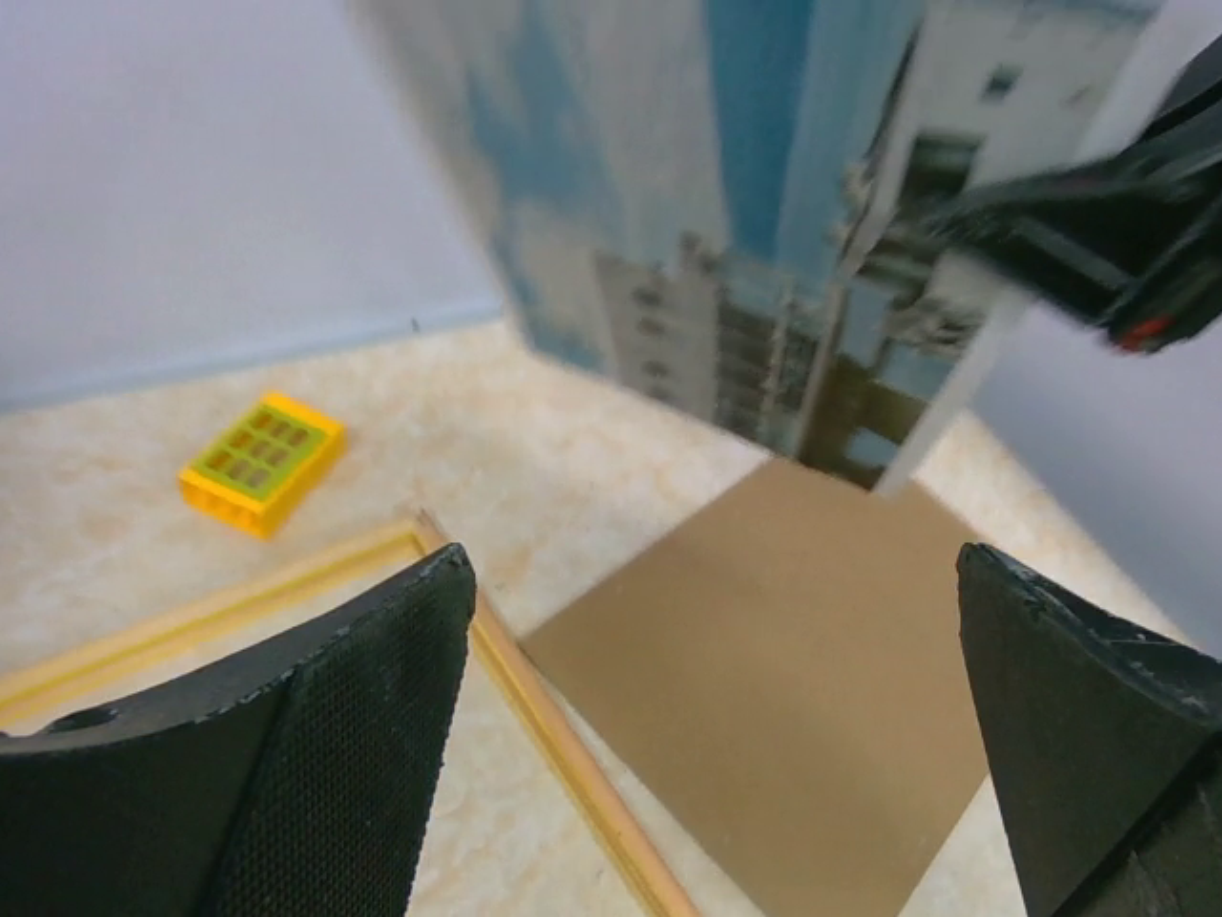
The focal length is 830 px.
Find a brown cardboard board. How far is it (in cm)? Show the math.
Position in the image: (755, 663)
Edge pixels: (684, 522), (956, 820)
Apparent span = √((956 − 684)² + (820 − 522)²) = 403 px
Actual span ≈ 30.3 cm
Distance = focal length × actual span / apparent span = 830 × 30.3 / 403 = 62.4 cm
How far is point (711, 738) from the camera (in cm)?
57.5
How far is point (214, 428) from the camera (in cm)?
61.8
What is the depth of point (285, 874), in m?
0.083
